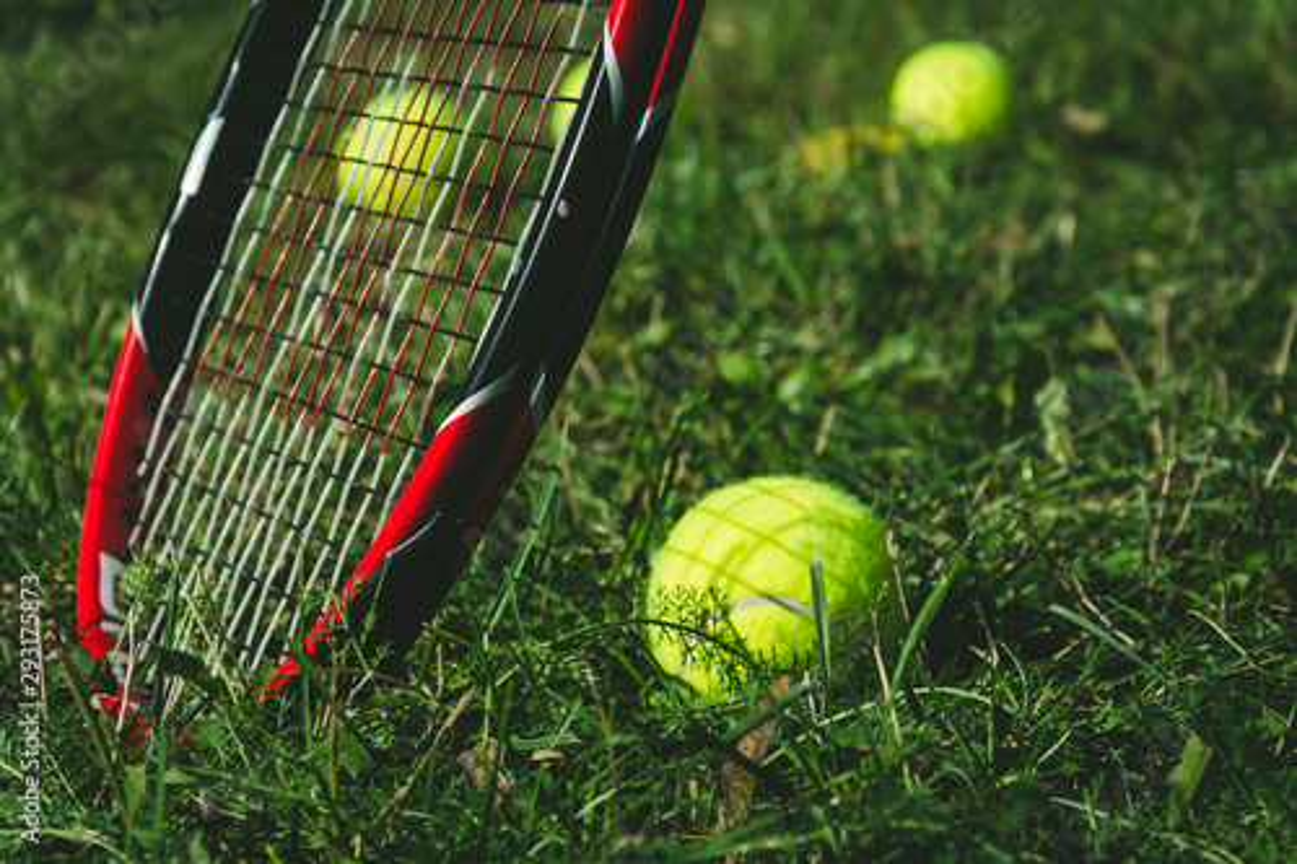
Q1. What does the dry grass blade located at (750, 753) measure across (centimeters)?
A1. 0.8 cm

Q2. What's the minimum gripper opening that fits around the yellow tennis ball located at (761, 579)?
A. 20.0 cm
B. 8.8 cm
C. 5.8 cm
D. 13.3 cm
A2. C

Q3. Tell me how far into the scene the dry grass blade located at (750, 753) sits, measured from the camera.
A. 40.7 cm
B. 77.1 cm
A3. A

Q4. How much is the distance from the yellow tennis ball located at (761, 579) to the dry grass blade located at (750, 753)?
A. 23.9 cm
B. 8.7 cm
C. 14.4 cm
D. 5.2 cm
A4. D

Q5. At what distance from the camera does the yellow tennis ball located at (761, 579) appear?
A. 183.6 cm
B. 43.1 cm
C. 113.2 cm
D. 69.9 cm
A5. B

